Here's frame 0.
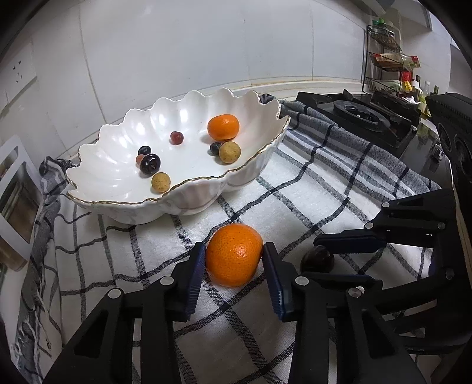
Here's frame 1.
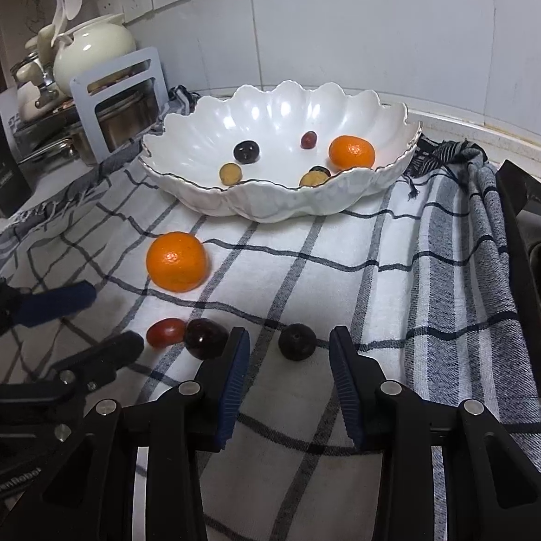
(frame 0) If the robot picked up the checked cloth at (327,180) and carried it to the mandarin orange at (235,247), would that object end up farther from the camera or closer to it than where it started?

closer

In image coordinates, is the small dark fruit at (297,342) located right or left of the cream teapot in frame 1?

right

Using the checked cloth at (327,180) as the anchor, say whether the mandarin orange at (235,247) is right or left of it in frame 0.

left

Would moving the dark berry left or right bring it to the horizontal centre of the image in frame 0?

right

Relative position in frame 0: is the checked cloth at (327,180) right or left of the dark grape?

right

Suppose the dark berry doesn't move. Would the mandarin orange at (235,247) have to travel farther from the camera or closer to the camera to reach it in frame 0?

farther

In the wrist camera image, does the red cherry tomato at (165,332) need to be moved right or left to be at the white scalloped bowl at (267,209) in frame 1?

right

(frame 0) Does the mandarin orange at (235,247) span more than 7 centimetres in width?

no

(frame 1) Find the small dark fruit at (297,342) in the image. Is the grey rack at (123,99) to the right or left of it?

left

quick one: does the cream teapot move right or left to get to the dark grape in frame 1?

right

